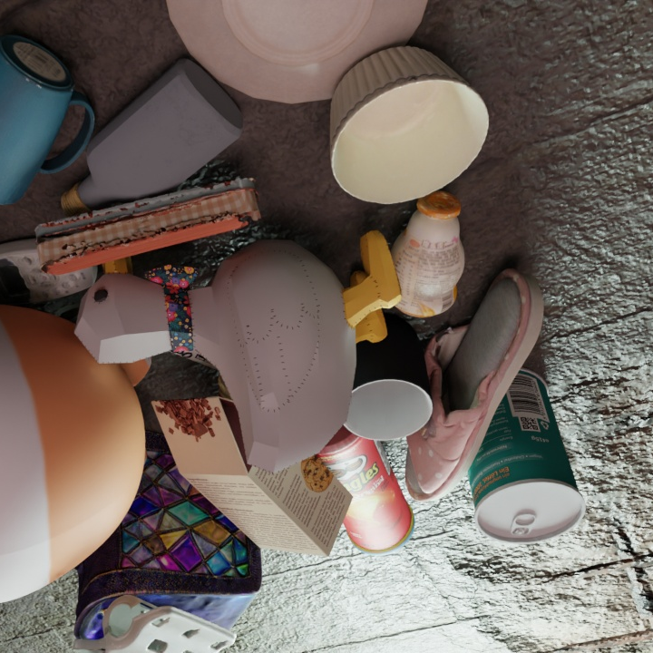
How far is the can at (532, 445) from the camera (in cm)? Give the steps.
Endpoints: (518, 371), (571, 528)
Physical size ≈ 16.3 cm
Size in pixels = √((571 − 518)² + (528 − 371)²) = 166 px
Focal length ≈ 830 px
Depth = focal length × physical size / size in pixels = 830 × 16.3 / 166 = 81.5 cm
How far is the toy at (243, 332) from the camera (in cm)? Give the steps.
Endpoints: (81, 301), (398, 301)
Physical size ≈ 26.7 cm
Size in pixels = 398 − 81 = 317 px
Depth = focal length × physical size / size in pixels = 830 × 26.7 / 317 = 69.9 cm
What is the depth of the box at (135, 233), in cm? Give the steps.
Endpoints: (38, 253), (257, 197)
Physical size ≈ 18.1 cm
Size in pixels = √((257 − 38)² + (253 − 197)²) = 226 px
Depth = focal length × physical size / size in pixels = 830 × 18.1 / 226 = 66.5 cm
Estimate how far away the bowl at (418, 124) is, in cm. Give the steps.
Endpoints: (330, 124), (488, 124)
Physical size ≈ 11.7 cm
Size in pixels = 488 − 330 = 158 px
Depth = focal length × physical size / size in pixels = 830 × 11.7 / 158 = 61.5 cm
